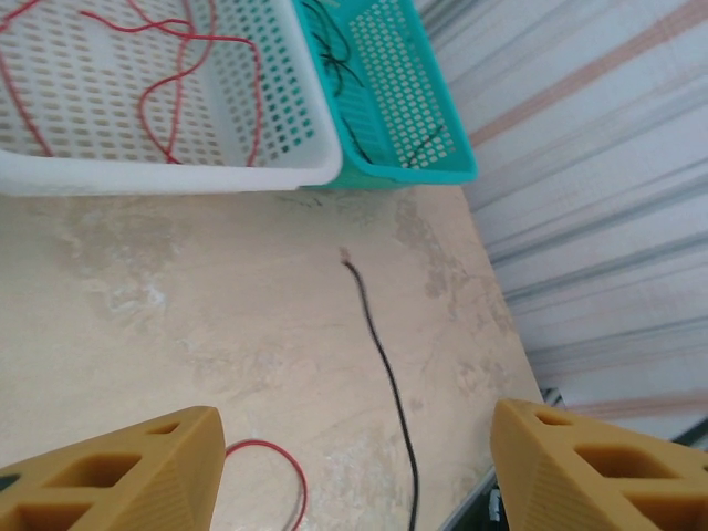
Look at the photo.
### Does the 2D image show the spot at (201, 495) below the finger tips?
Yes.

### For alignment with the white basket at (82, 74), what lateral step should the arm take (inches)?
Around 8.4 in left.

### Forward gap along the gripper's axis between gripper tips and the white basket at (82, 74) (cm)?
That'd be 29.4 cm.

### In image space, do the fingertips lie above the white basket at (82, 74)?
No.

